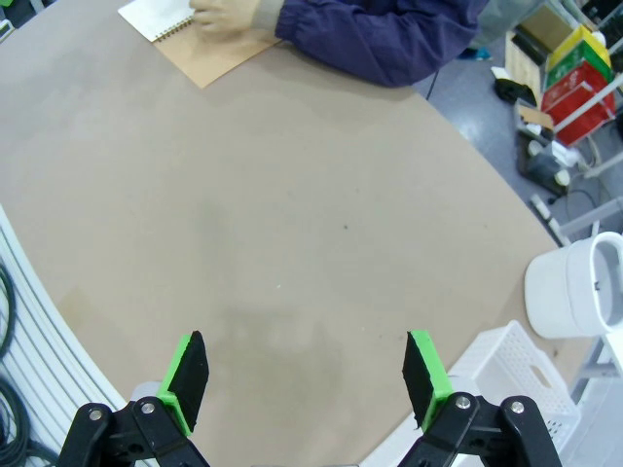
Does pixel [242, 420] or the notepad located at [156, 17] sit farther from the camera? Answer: the notepad located at [156, 17]
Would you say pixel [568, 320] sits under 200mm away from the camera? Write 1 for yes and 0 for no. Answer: 0
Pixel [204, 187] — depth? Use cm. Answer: 42.3cm
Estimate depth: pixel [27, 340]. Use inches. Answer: 17.1in
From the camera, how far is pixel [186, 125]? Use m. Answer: 0.440m
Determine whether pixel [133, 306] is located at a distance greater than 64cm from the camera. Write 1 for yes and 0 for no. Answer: 0
